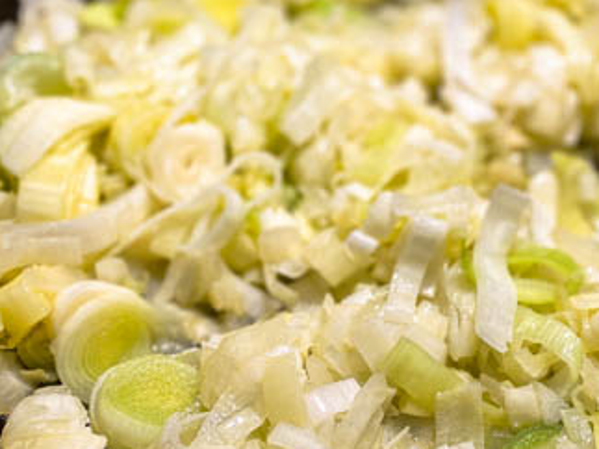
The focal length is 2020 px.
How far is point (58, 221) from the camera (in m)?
0.440
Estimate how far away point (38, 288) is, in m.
0.427
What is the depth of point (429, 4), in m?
0.526
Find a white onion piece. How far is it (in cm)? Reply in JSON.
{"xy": [496, 266], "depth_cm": 42.5}
